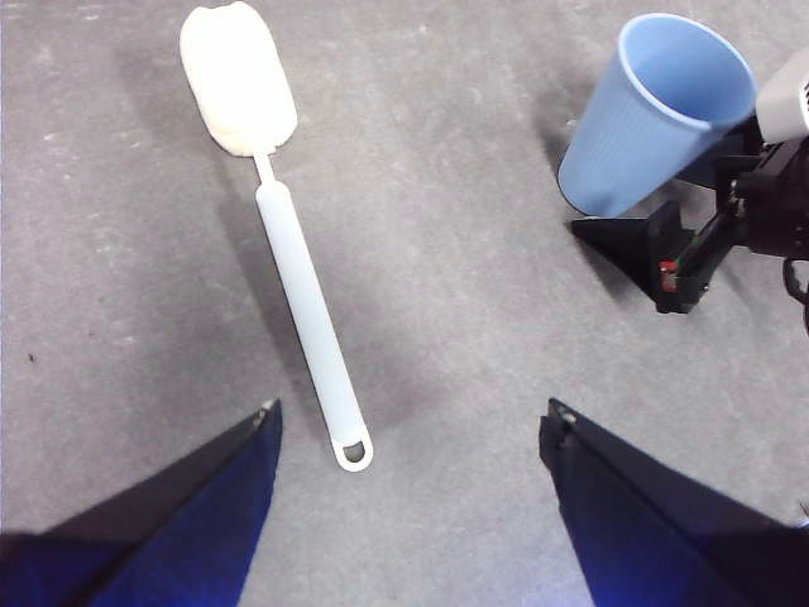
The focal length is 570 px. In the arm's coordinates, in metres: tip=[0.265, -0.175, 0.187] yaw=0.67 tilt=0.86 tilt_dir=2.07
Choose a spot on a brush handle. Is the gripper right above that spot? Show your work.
Brush handle: pixel (273, 199)
Going straight down, the gripper lands at: (344, 519)
Error right in the image ≈ -0.052 m
Error up in the image ≈ 0.163 m
Image right, in the arm's axes = (cos(yaw), sin(yaw)) = (cos(0.67), sin(0.67)) = (0.784, 0.621)
Image up, in the arm's axes = (-sin(yaw), cos(yaw)) = (-0.621, 0.784)
Move = error right × image right + error up × image up = -0.052 × (0.784, 0.621) + 0.163 × (-0.621, 0.784) = (-0.142, 0.096) m
Goal = tip + move = (0.265, -0.175) + (-0.142, 0.096) = (0.123, -0.079) m
Length of the move = √((-0.142)² + 0.096²) = 0.171 m
Lined up (within 0.02 m)? 0.171 ≥ 0.02, so no
